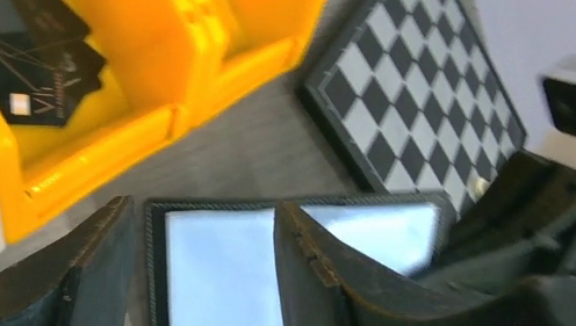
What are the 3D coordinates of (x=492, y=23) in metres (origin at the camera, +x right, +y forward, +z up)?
(0.275, 0.725, 0.191)

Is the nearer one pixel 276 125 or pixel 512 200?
pixel 512 200

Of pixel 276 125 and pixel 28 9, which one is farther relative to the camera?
pixel 276 125

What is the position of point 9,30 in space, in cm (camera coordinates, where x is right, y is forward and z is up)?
(-14.5, 24.1, 6.9)

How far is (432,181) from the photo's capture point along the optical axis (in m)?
0.51

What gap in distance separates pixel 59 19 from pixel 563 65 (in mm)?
285

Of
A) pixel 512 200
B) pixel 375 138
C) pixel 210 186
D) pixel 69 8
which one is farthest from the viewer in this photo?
pixel 375 138

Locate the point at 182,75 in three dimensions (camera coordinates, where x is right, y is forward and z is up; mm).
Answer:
(-55, 256, 46)

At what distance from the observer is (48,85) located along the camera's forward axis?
253 mm

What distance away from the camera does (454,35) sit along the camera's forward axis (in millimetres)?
596

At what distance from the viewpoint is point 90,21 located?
0.907 ft

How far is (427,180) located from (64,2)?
36.6 centimetres

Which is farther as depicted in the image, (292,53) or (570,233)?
(292,53)

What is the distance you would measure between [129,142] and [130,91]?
5.2cm

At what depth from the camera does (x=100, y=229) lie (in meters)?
0.11

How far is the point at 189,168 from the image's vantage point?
12.76 inches

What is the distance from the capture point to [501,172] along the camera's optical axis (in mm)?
314

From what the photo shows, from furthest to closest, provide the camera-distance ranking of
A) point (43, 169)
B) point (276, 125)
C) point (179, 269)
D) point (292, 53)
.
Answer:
point (276, 125) → point (292, 53) → point (179, 269) → point (43, 169)

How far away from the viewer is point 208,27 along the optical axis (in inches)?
9.71

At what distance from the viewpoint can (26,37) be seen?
0.813ft

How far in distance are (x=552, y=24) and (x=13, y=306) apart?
29.46 inches

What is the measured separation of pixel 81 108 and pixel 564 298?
0.27 m
